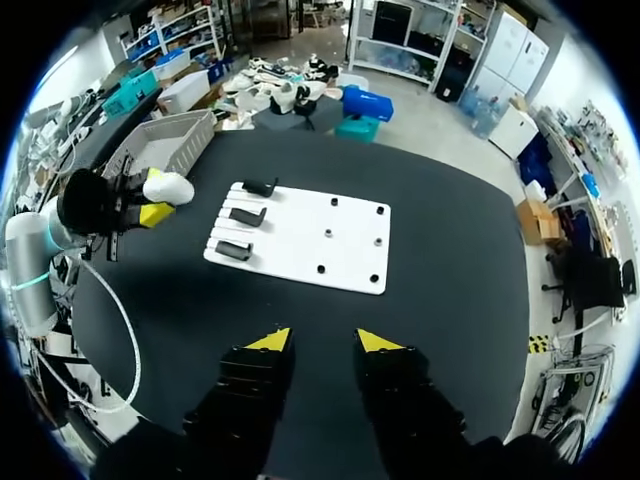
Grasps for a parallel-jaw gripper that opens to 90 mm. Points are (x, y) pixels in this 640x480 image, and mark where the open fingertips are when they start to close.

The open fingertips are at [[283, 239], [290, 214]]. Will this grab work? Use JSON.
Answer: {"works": false, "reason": "misses"}

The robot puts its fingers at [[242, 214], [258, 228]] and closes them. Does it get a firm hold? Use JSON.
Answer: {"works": false, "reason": "too_narrow"}

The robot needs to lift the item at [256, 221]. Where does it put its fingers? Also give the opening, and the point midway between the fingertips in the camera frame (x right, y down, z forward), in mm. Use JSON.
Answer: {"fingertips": [[246, 232], [254, 210]], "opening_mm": 42, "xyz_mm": [-122, -49, 331]}

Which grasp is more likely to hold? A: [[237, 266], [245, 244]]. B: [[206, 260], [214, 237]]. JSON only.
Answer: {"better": "A", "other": "misses"}

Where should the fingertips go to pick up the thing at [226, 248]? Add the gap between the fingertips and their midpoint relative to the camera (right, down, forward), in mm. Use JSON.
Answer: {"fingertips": [[234, 266], [241, 241]], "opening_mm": 42, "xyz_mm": [-135, 5, 310]}

